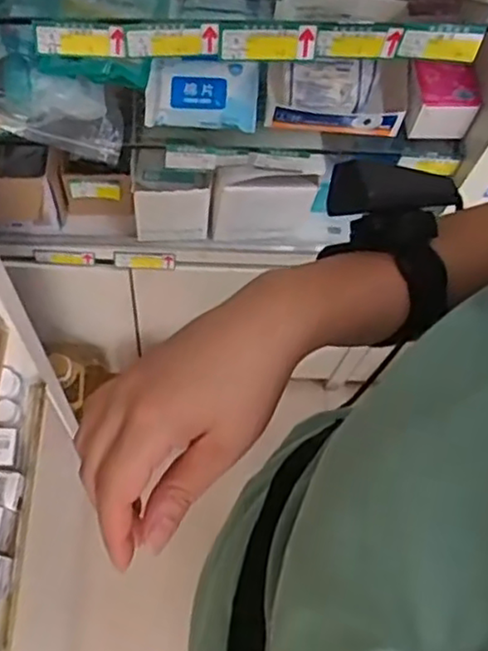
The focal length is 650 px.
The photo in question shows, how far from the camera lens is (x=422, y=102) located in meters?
0.720

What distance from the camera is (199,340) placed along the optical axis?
32.2 cm

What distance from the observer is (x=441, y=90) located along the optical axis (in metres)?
0.726

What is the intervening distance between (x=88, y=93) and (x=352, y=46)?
30.0cm

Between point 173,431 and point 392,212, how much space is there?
16.2 cm

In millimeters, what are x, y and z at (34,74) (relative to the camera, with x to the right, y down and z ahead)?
(-242, -291, 694)

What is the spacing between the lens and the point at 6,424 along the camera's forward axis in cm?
74.8

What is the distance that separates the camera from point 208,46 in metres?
0.580

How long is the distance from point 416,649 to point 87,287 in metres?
0.973

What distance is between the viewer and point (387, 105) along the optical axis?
2.445 feet

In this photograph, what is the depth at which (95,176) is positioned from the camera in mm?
830

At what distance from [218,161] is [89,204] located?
248 millimetres

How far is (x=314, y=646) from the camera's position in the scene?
25.2 centimetres

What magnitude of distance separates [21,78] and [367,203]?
0.521 metres

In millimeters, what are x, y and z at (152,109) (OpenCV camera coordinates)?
(-106, -253, 723)

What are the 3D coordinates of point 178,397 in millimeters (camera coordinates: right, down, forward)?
(-31, 31, 305)

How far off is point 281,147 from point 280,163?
0.076ft

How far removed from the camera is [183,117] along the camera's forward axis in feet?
2.372
